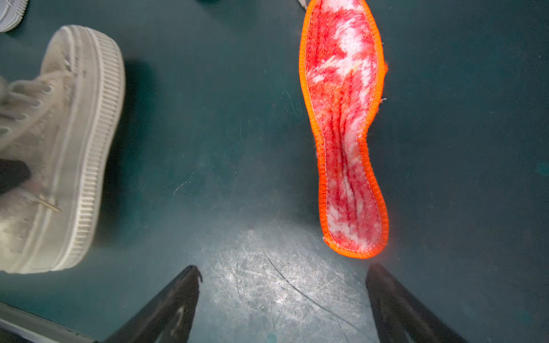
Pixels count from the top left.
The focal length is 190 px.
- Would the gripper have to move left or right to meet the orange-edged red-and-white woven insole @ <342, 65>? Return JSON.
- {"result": "right"}
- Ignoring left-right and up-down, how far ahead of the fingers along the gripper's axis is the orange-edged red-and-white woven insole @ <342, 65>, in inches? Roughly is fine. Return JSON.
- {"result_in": 6}
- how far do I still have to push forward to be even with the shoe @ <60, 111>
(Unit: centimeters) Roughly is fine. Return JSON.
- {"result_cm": 15}
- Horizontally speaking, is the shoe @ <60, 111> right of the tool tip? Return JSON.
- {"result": false}
